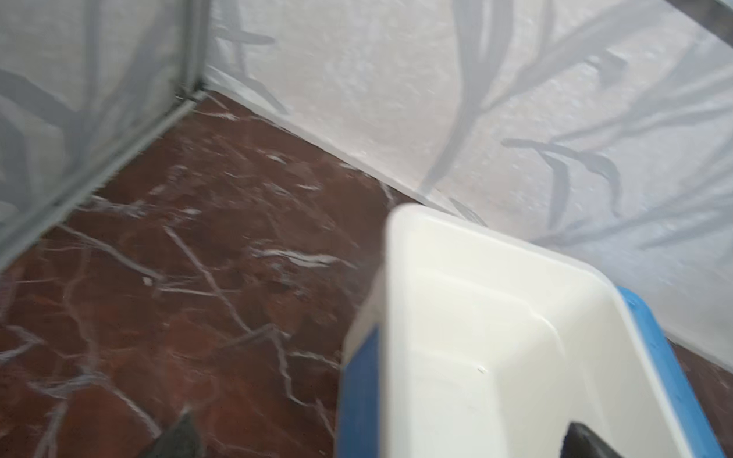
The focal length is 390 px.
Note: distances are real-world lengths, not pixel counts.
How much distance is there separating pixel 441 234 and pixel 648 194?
40.7 cm

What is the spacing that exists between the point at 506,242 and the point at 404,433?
19.6cm

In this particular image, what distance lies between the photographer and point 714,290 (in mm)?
628

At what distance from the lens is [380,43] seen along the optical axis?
51.2 centimetres

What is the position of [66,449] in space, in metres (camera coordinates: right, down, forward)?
(-0.213, 0.146, 0.285)

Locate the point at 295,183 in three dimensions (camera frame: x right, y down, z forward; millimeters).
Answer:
(-94, -57, 524)

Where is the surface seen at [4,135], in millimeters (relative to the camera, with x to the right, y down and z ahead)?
(-327, -80, 361)

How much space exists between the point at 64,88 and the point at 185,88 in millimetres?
193

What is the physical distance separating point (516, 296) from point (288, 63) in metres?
0.42

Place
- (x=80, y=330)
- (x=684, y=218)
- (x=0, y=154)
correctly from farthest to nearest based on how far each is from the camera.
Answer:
(x=684, y=218)
(x=0, y=154)
(x=80, y=330)

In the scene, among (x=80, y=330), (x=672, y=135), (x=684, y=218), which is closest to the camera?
(x=80, y=330)

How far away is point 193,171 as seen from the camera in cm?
47.0

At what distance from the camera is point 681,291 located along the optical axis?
644 mm

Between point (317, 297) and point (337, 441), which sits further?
point (317, 297)

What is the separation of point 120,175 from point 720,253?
827 mm

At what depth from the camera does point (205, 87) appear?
0.59 metres

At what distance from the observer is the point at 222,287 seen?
1.312 ft

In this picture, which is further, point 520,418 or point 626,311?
point 520,418

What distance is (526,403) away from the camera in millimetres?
395

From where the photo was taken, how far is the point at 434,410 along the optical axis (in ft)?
1.33

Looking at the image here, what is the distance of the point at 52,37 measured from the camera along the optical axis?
1.184ft

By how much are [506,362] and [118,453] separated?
358mm

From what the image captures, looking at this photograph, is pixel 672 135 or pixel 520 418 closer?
pixel 520 418
